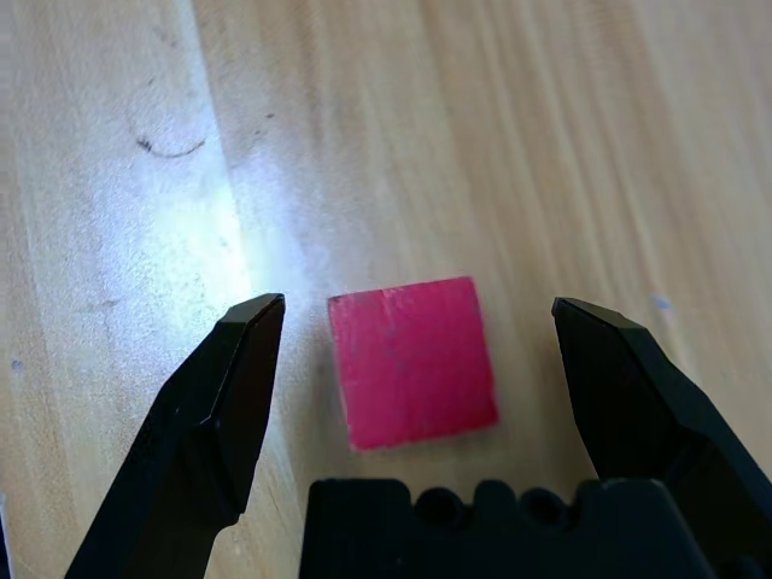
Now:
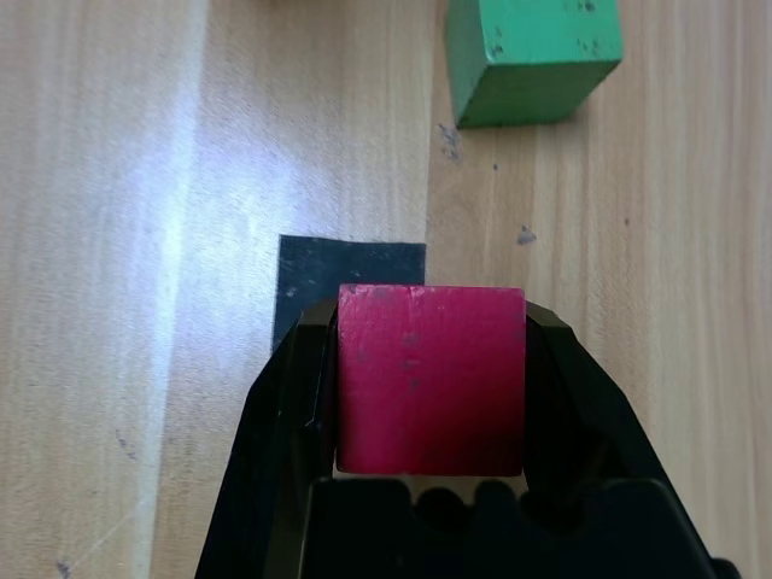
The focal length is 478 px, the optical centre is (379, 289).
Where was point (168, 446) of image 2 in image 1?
[200, 46]
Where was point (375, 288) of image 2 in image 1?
moved
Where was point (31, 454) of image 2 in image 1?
[86, 76]
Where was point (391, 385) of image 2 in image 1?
moved
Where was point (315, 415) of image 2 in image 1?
on the gripper
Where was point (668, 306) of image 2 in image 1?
out of view
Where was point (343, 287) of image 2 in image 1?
moved
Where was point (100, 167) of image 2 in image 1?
out of view
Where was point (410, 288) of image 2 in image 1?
moved
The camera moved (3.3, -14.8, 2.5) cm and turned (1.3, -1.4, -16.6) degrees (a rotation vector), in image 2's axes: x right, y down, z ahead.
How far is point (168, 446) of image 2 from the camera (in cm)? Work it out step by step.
Same point in image 1: (200, 46)
Lens distortion: small
Corrected for the turn = (200, 46) rotated by (-1.3, 1.4, 16.6) degrees = (289, 23)
Parallax in y = 23 - 446 = -423 px
Pixels from centre = 23 - 289 = -266 px
Depth = (focal length * move down - pixels from centre * move ahead) / parallax = (478 * (-14.8) - (-266) * 2.5) / (-423) = (-7074.4 - (-665)) / (-423) = -6409.4 / (-423) = 15.2 cm
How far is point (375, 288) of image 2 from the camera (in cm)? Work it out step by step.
Same point in image 1: it moved, so can't triangulate
Depth ≈ 10.5 cm
